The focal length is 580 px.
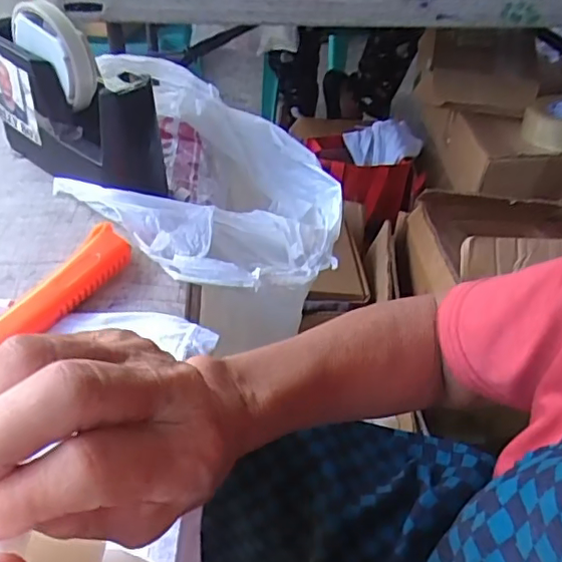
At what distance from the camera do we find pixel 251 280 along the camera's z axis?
43.7cm

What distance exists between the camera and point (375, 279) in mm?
1099

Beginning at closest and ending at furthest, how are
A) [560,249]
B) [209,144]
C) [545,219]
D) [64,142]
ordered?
[64,142]
[209,144]
[560,249]
[545,219]

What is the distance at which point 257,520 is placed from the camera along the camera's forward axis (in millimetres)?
458

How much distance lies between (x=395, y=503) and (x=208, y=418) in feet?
0.969

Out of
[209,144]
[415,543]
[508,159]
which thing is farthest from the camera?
[508,159]

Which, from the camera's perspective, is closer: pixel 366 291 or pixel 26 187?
pixel 26 187

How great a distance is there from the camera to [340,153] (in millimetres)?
1276

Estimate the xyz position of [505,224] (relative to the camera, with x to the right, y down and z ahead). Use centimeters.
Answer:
(42.4, -10.7, 111.7)

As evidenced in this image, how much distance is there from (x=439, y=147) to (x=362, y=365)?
1.015 metres

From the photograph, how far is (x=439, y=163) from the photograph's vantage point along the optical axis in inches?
49.26

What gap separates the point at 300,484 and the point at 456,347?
7.02 inches

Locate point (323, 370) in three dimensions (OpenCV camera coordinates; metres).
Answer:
(0.022, 0.047, 0.304)

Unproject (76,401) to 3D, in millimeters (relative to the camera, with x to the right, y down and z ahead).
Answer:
(-56, 33, 158)

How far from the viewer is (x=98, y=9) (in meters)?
0.920

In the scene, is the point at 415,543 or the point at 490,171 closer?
the point at 415,543

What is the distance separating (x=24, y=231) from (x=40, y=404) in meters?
0.347

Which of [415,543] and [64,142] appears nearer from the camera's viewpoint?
[415,543]

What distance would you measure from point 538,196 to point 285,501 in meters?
0.814

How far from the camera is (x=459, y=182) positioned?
1274 millimetres

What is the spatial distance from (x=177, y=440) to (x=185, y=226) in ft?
0.941

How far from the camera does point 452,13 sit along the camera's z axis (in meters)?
0.883

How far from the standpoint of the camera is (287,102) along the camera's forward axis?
1.660m
